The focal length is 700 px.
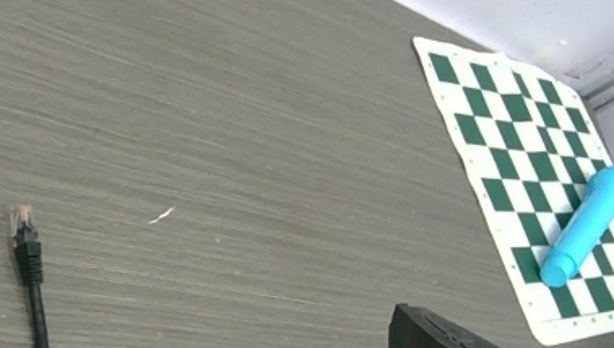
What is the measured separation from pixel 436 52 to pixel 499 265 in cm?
24.5

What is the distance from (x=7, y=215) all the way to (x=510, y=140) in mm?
581

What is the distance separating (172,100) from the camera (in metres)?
0.490

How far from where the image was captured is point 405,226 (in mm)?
601

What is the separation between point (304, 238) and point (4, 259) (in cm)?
22.6

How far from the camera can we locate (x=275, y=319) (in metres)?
0.457

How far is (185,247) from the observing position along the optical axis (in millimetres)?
436

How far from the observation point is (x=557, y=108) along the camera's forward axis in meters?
0.925

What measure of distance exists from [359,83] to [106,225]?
32.5cm

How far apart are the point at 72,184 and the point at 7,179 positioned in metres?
0.040

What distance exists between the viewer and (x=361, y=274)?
0.535m

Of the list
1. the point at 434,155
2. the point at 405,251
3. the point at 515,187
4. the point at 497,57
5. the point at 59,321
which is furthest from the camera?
the point at 497,57

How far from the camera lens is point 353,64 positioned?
2.198 ft

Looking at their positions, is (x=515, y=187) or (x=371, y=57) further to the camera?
(x=515, y=187)

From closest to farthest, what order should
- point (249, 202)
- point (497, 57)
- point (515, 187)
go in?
point (249, 202) < point (515, 187) < point (497, 57)

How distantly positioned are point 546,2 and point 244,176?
1.721 feet

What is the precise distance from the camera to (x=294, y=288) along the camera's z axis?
48.1cm

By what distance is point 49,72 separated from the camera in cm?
42.9

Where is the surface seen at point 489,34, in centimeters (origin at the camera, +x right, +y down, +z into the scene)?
(21.2, -16.3, 89.4)

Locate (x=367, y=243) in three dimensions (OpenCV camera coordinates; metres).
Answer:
(0.045, 0.055, 0.559)

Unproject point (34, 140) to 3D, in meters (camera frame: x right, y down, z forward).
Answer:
(-0.160, -0.020, 0.398)

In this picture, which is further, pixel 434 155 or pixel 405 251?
pixel 434 155
